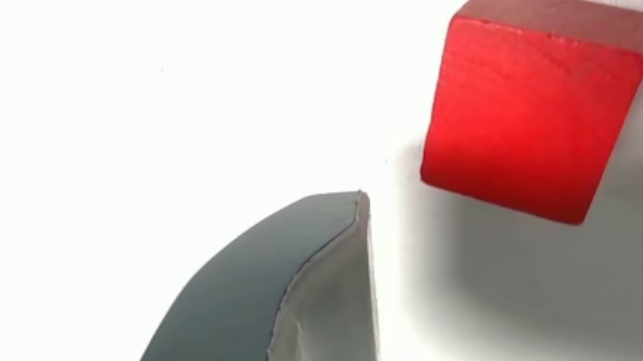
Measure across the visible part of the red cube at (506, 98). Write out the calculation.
Actual size ≈ 3.9 cm
Opposite edges: (437, 84), (625, 122)
Apparent size = √((625 - 437)² + (122 - 84)²) = 192 px
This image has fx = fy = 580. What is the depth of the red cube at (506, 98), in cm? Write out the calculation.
Distance from the camera = focal length · actual size / apparent size = 580 · 3.9 / 192 = 11.8 cm
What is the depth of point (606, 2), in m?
0.142
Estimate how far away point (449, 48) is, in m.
0.122
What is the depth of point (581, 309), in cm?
19.1
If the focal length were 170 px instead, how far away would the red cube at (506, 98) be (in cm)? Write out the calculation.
Distance from the camera = focal length · actual size / apparent size = 170 · 3.9 / 192 = 3.5 cm
